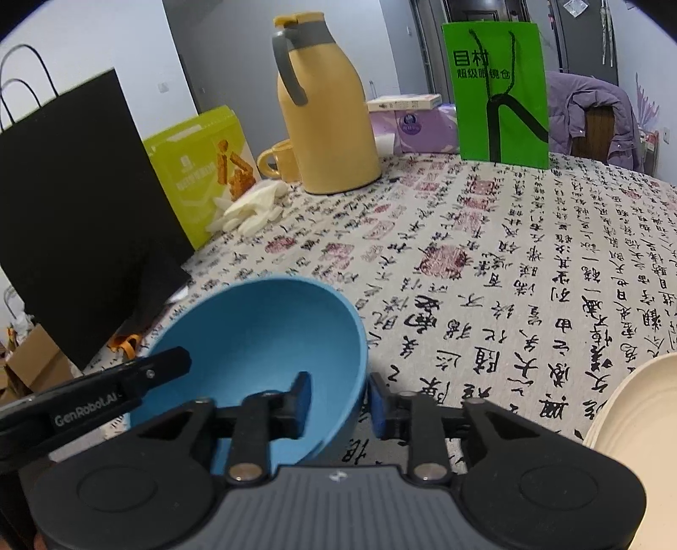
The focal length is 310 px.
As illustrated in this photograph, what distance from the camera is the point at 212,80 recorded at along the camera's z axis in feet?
9.988

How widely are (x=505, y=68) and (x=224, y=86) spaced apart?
3.967m

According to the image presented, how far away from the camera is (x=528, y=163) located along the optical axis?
45.7cm

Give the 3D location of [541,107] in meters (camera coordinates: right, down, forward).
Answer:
(0.346, -0.339, 0.375)

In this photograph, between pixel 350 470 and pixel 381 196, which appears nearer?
pixel 350 470

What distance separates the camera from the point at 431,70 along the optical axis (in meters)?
2.886

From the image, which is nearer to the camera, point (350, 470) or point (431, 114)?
point (350, 470)

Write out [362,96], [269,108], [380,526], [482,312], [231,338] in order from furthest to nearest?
1. [269,108]
2. [362,96]
3. [482,312]
4. [231,338]
5. [380,526]

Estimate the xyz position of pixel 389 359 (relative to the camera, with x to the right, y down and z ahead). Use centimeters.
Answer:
(3.7, 4.1, 23.5)

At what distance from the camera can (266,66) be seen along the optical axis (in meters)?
2.641

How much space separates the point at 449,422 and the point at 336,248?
0.306 meters

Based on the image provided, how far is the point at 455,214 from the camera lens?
0.375 meters

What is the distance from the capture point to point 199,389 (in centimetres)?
19.0

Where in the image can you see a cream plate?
(635,427)

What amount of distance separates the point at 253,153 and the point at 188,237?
3.768 m

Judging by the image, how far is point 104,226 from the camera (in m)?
0.321

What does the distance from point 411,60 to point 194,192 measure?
3.091m

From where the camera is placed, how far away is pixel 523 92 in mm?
376
